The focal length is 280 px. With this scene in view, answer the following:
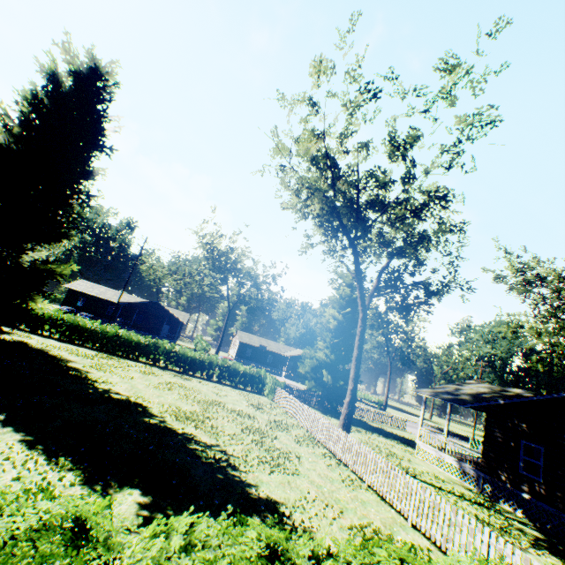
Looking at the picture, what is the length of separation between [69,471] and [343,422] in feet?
46.3

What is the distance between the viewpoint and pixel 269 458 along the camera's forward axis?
11.6 meters

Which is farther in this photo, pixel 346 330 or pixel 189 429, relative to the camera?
pixel 346 330

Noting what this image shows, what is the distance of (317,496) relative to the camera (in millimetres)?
9461

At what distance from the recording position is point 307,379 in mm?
30016

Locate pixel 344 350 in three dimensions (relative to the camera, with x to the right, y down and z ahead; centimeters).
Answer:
(683, 741, 3098)

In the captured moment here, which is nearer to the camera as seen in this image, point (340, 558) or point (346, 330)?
point (340, 558)

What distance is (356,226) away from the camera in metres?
17.4

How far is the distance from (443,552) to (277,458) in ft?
19.9

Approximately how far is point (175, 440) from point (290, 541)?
806cm

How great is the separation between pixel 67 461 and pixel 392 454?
18.7 metres

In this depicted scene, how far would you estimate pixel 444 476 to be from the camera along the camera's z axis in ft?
57.8

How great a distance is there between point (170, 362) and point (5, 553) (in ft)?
83.4

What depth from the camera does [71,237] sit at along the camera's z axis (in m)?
19.3

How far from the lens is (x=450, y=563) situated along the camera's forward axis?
461 centimetres

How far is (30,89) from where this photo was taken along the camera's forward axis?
1784 centimetres

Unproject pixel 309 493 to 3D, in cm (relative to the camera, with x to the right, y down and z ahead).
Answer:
(91, 711, 954)

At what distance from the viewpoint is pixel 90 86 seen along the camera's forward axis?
19.7m

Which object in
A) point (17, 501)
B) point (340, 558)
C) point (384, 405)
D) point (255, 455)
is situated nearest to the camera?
point (17, 501)

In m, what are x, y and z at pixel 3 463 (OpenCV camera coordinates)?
(-6.24, 4.03, 6.31)

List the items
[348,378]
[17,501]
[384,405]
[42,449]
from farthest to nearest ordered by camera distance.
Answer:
[384,405] → [348,378] → [42,449] → [17,501]

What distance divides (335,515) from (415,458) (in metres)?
14.9
